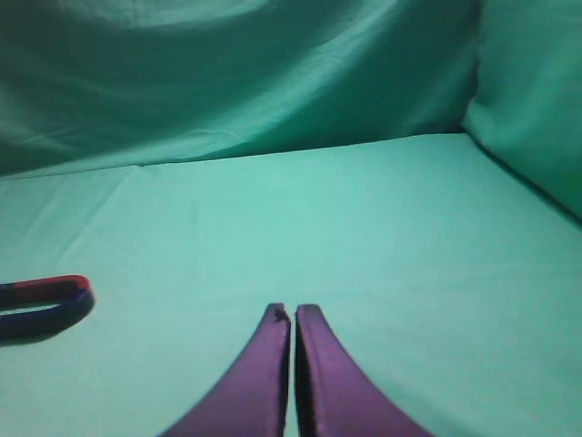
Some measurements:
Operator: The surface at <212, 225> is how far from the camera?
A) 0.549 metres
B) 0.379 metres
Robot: A
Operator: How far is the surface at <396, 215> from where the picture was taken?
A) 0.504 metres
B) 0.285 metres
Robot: A
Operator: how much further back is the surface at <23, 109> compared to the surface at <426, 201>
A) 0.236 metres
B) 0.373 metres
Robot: A
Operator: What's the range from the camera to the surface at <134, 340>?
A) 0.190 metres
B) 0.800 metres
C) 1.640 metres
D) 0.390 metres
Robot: D
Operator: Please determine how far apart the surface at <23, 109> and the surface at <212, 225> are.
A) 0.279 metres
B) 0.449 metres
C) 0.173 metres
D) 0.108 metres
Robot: B
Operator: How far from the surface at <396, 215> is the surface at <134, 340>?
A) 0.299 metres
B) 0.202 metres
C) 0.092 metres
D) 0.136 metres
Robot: A
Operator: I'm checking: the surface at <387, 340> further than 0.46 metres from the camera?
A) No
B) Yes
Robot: A
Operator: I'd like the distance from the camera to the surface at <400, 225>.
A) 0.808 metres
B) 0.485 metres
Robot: B
